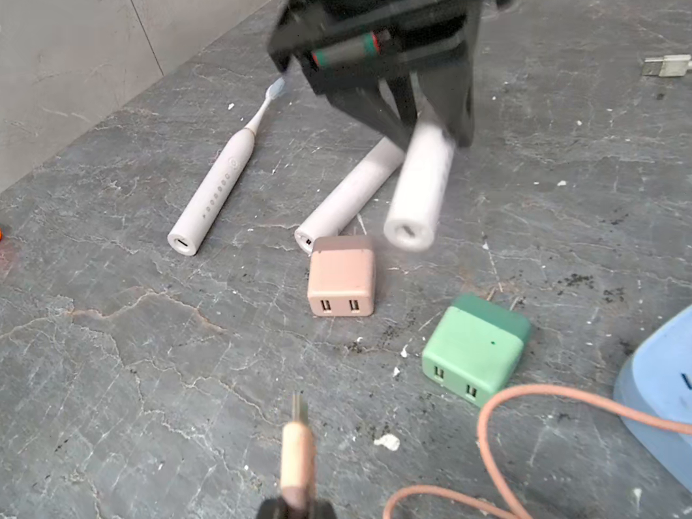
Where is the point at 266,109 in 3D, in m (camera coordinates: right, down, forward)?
(-0.082, -0.138, 0.432)

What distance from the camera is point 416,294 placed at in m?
0.287

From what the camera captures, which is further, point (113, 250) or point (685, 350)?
point (113, 250)

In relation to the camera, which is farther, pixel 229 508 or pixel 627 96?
pixel 627 96

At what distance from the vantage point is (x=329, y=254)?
11.09 inches

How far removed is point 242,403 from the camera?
0.255m

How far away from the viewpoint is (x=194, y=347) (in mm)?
284

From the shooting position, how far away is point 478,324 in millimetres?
237

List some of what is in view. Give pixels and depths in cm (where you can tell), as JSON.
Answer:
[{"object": "pink cable plug", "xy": [297, 454]}, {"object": "tabletop", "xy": [138, 394], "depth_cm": 26.7}]

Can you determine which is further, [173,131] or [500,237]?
[173,131]

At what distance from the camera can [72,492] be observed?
23.3 cm

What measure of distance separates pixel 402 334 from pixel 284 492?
19.0 cm

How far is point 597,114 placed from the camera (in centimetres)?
37.1

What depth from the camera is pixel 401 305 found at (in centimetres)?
28.3

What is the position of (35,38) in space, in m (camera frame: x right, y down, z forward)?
(-0.371, -0.246, 0.491)

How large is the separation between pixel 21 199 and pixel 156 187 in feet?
0.519

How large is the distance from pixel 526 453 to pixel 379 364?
3.31 inches
